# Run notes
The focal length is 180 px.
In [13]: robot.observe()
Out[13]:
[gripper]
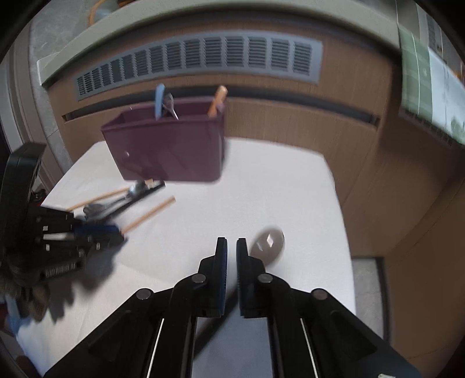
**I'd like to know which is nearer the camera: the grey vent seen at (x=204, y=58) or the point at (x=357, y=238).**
grey vent seen at (x=204, y=58)

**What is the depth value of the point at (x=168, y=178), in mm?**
266

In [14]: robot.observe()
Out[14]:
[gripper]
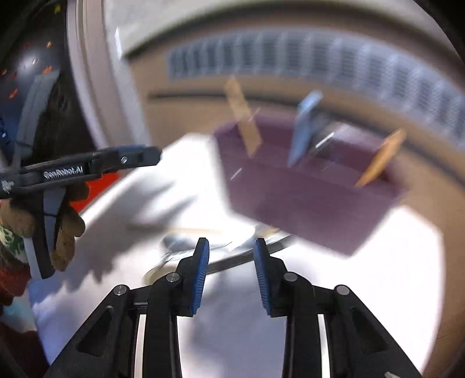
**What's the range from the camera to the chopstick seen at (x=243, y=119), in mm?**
199

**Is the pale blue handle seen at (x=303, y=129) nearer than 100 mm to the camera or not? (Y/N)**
N

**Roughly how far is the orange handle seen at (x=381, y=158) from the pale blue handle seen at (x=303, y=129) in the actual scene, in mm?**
92

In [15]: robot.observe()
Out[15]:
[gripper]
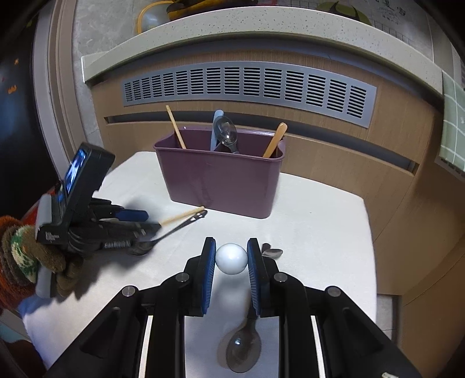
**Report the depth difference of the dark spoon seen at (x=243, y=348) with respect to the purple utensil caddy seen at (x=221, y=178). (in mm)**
-108

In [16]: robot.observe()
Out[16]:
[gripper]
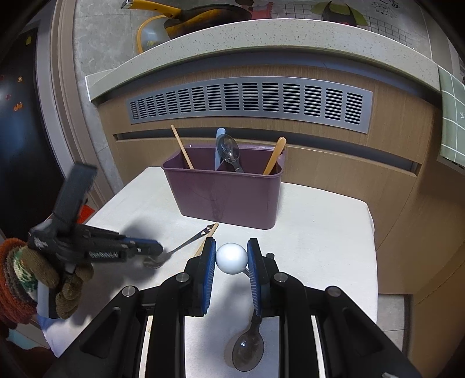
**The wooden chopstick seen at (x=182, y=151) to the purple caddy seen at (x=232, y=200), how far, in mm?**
136

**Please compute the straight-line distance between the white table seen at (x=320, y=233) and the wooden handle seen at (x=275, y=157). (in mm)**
144

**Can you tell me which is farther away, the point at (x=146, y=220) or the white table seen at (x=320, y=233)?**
point at (x=146, y=220)

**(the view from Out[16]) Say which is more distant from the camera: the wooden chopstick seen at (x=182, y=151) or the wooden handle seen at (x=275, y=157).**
wooden chopstick

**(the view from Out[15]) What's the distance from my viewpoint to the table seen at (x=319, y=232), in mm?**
247

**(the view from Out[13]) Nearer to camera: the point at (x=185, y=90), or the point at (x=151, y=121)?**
point at (x=151, y=121)

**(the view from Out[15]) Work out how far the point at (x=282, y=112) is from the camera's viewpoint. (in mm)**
287

